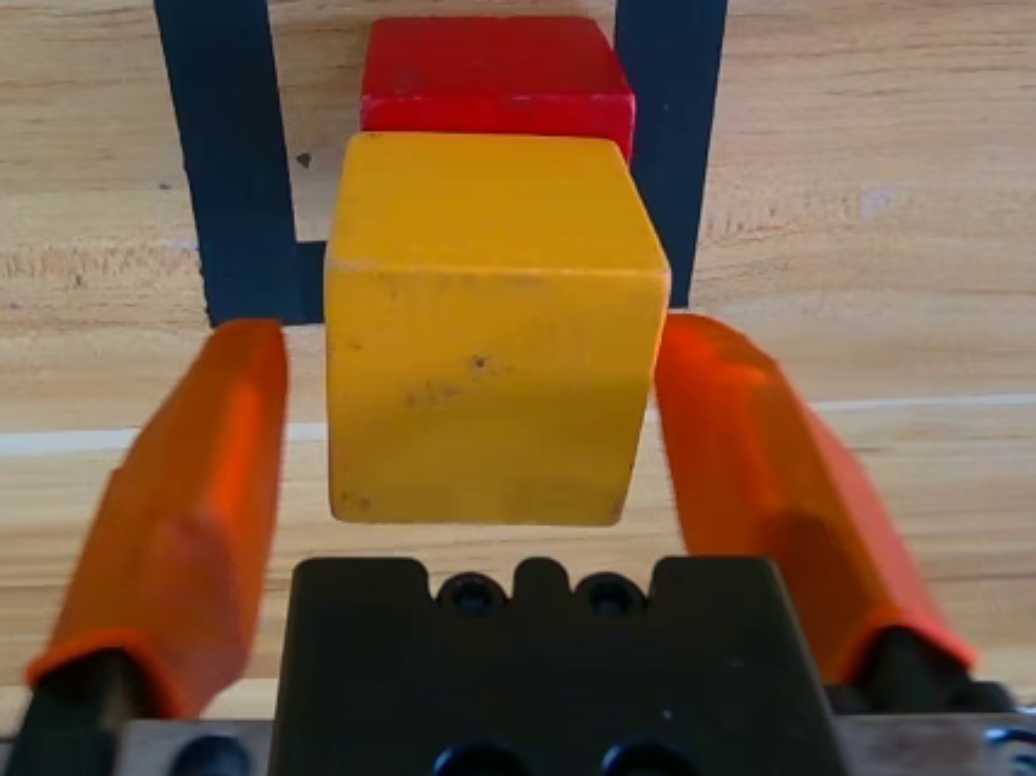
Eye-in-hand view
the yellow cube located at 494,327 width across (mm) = 38
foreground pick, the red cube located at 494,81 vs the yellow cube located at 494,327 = yellow cube
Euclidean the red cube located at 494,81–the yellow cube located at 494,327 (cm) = 5
